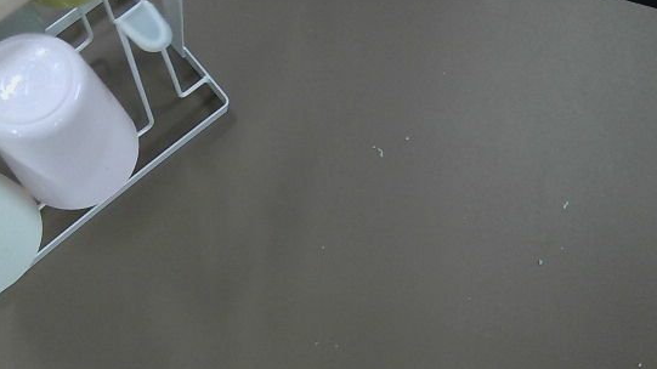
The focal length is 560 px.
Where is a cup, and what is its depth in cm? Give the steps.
Location: (62, 131)
Edges: (4, 158), (103, 83)
Apparent size = sqrt((103 - 4)**2 + (158 - 83)**2) = 124 px
Actual size ~ 6.3 cm
Distance = focal length * actual size / apparent size = 560 * 6.3 / 124 = 28.5 cm
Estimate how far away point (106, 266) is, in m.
0.415
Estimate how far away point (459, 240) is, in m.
0.455
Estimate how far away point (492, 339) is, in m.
0.447
